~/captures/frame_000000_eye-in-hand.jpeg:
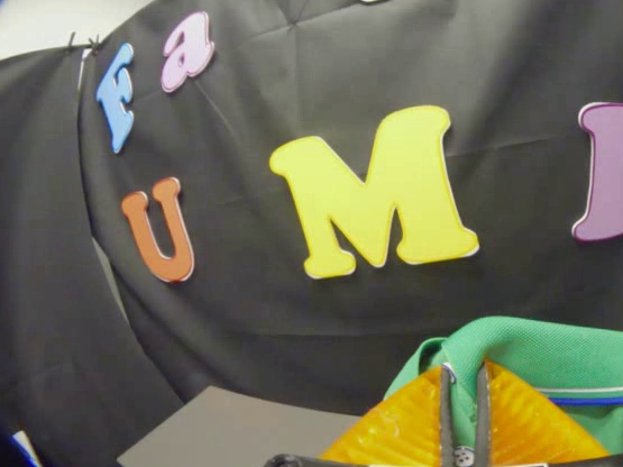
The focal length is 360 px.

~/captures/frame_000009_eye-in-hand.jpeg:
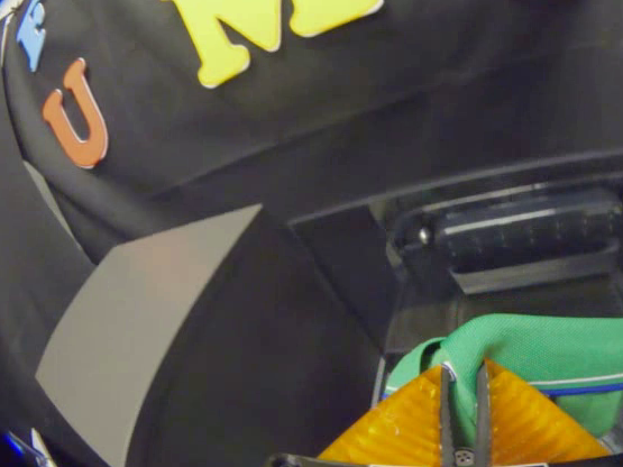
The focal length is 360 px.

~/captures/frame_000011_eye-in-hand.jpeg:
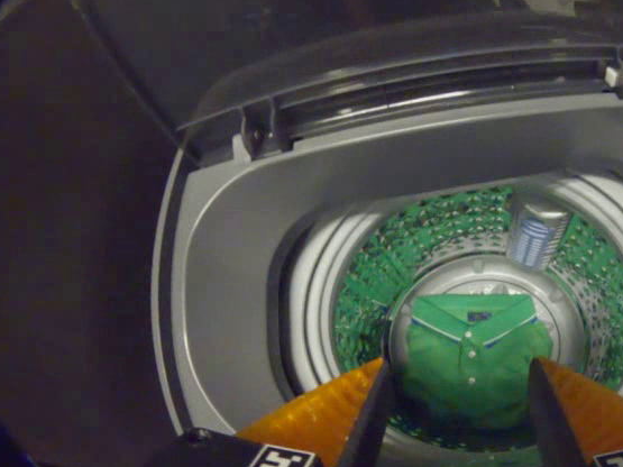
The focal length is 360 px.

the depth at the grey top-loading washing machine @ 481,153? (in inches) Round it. 8in
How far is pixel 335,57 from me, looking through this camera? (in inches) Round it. 7in
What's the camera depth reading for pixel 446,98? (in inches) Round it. 7in
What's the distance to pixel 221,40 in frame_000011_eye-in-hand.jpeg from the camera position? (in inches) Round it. 7in
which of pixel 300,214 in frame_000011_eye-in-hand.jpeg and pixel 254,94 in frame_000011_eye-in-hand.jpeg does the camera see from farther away Pixel 300,214 in frame_000011_eye-in-hand.jpeg
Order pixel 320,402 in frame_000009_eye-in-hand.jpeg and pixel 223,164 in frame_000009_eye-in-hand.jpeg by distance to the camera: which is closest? Pixel 320,402 in frame_000009_eye-in-hand.jpeg
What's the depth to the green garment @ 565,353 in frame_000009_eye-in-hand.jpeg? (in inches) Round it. 4in
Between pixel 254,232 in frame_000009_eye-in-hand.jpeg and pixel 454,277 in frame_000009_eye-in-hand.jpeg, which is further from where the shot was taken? Pixel 254,232 in frame_000009_eye-in-hand.jpeg
